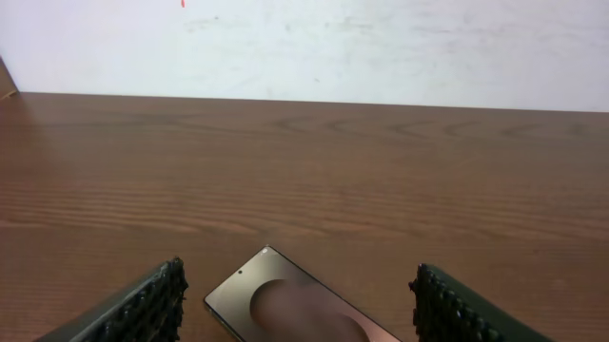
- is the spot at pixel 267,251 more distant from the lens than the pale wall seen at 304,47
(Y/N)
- N.
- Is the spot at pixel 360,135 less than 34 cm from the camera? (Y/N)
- N.
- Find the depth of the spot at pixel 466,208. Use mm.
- It's about 368 mm away.
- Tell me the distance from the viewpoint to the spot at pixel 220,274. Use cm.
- About 27.8 cm from the camera.
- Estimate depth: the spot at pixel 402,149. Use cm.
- Approximately 47.2 cm.
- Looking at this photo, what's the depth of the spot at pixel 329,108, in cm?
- Maybe 58.1 cm.
